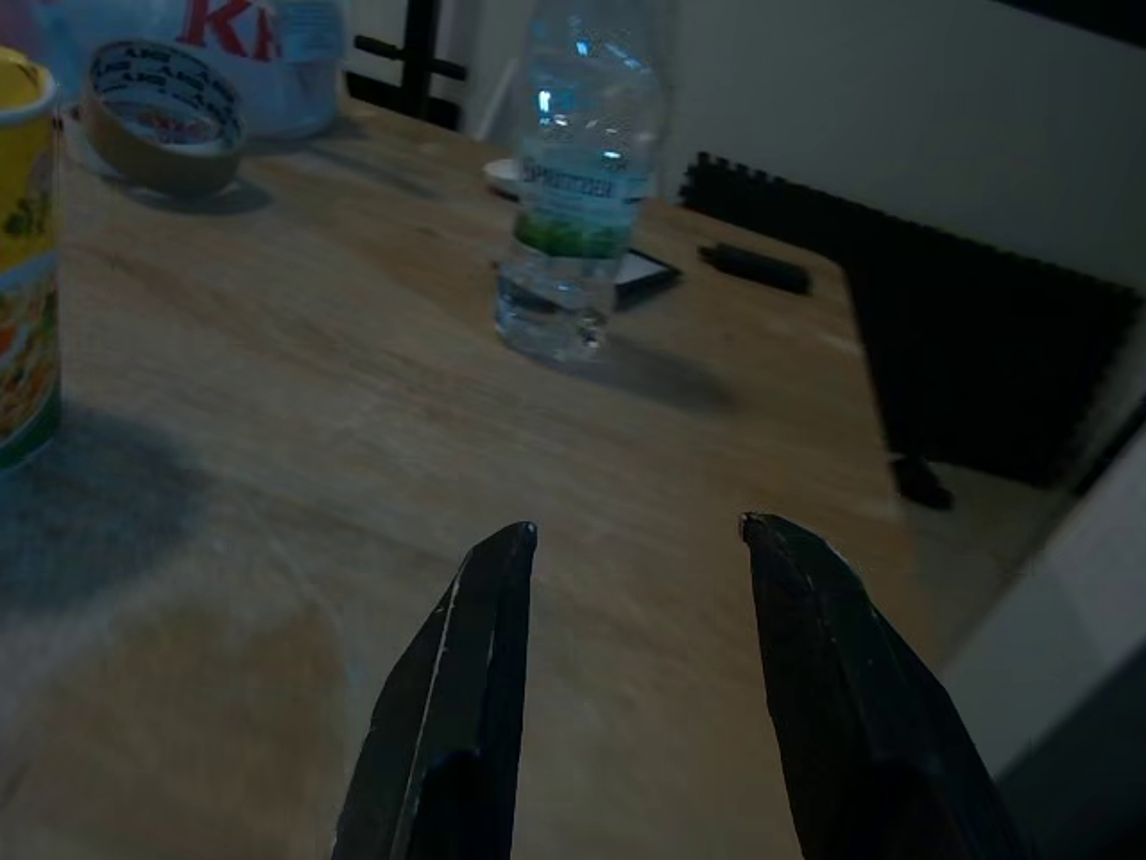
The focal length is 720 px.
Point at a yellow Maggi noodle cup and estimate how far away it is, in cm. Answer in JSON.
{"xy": [29, 341], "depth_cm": 20.3}
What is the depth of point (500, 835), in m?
0.073
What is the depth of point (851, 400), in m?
0.443
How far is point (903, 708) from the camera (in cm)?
6.9
